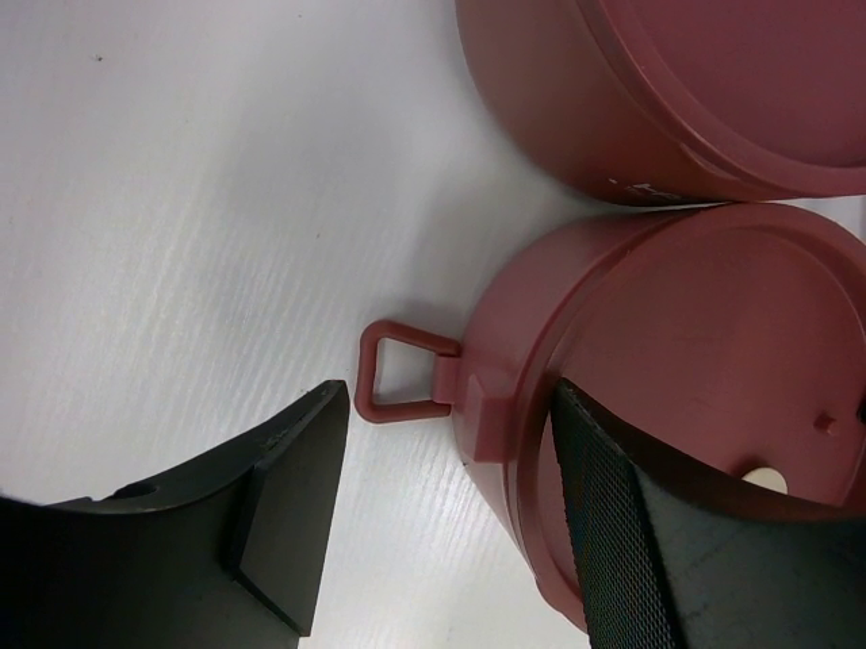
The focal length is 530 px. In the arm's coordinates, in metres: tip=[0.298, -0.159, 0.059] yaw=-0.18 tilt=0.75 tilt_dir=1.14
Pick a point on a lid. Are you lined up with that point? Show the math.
Lid: pixel (755, 80)
Going straight down, the gripper lands at: (413, 355)
Error right in the image ≈ 0.070 m
Error up in the image ≈ 0.079 m
Image right, in the arm's axes = (cos(yaw), sin(yaw)) = (cos(-0.18), sin(-0.18)) = (0.984, -0.179)
Image up, in the arm's axes = (-sin(yaw), cos(yaw)) = (0.179, 0.984)
Move = error right · image right + error up · image up = 0.070 · (0.984, -0.179) + 0.079 · (0.179, 0.984) = (0.083, 0.065) m
Goal = tip + move = (0.298, -0.159) + (0.083, 0.065) = (0.381, -0.094) m
Length of the move = √(0.083² + 0.065²) = 0.105 m
Lined up (within 0.02 m)? 0.105 ≥ 0.02, so no
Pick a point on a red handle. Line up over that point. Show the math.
Red handle: pixel (380, 413)
Going straight down, the gripper lands at: (413, 355)
Error right in the image ≈ -0.014 m
Error up in the image ≈ -0.021 m
Image right, in the arm's axes = (cos(yaw), sin(yaw)) = (cos(-0.18), sin(-0.18)) = (0.984, -0.179)
Image up, in the arm's axes = (-sin(yaw), cos(yaw)) = (0.179, 0.984)
Move = error right · image right + error up · image up = -0.014 · (0.984, -0.179) + (-0.021) · (0.179, 0.984) = (-0.018, -0.018) m
Goal = tip + move = (0.298, -0.159) + (-0.018, -0.018) = (0.280, -0.177) m
Length of the move = √((-0.018)² + (-0.018)²) = 0.025 m
Lined up to begin with (within 0.02 m)? 0.025 ≥ 0.02, so no
